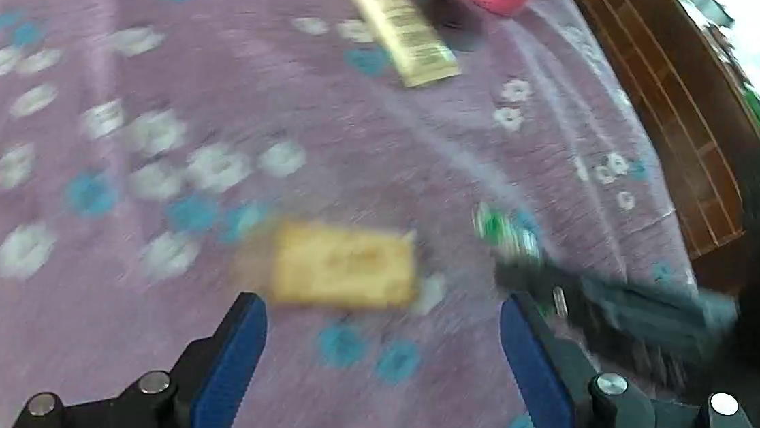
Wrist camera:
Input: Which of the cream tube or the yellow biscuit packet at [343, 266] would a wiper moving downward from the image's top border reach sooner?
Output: the cream tube
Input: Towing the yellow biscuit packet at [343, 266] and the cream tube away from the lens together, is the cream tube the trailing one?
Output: no
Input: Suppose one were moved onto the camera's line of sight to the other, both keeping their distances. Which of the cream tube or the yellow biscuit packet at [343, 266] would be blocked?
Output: the cream tube
